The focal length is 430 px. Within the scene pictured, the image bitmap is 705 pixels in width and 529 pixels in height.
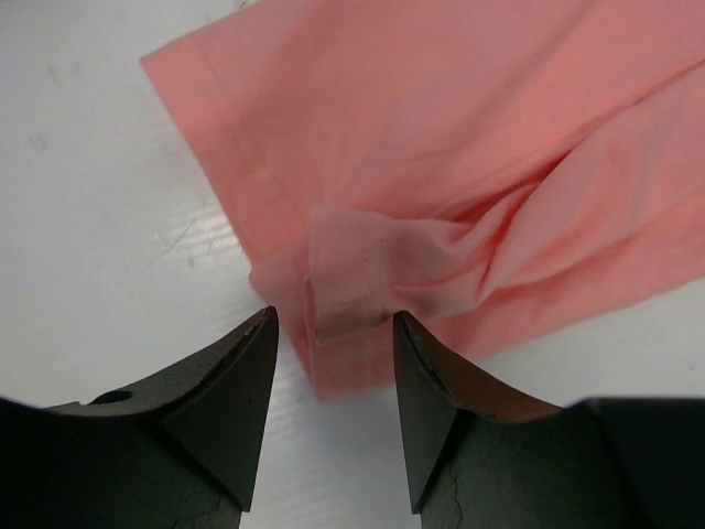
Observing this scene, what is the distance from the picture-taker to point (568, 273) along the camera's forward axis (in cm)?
19.1

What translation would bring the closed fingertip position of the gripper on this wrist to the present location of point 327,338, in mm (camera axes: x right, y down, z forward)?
(-4, 12, 28)

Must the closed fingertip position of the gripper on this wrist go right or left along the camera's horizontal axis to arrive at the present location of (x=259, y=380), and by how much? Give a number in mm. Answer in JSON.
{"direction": "left", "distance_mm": 20}

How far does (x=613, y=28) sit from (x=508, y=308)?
13.3cm

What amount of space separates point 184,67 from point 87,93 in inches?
1.78

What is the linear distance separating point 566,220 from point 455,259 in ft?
0.17

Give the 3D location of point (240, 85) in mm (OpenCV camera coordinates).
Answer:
(-47, -78, 183)

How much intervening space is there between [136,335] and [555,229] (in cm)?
18.8

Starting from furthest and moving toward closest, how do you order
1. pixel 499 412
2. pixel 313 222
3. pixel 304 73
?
1. pixel 304 73
2. pixel 313 222
3. pixel 499 412

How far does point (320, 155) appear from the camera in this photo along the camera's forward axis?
189mm

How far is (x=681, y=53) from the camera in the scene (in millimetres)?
192

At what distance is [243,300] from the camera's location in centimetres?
19.3

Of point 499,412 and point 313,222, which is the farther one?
point 313,222

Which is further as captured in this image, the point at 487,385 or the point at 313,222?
the point at 313,222

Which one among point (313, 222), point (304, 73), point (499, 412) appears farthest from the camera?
point (304, 73)

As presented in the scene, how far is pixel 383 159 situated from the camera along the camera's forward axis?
0.19m

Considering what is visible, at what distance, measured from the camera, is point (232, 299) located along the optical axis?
19.2 centimetres

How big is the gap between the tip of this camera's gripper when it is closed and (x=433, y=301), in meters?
0.05

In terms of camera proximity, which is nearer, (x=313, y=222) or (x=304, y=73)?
(x=313, y=222)

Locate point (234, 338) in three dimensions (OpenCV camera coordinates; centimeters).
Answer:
(-3.0, 1.8, 11.0)

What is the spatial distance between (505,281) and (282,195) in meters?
0.10

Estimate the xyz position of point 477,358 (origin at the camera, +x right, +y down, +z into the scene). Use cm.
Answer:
(5.6, 4.1, 19.1)

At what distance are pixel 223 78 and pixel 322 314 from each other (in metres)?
0.11

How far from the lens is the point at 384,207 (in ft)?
0.61

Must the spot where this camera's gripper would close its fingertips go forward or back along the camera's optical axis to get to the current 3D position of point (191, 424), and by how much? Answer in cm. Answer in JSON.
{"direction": "back", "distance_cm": 7.9}

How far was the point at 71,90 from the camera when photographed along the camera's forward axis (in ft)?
0.60

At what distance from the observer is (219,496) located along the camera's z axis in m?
0.09
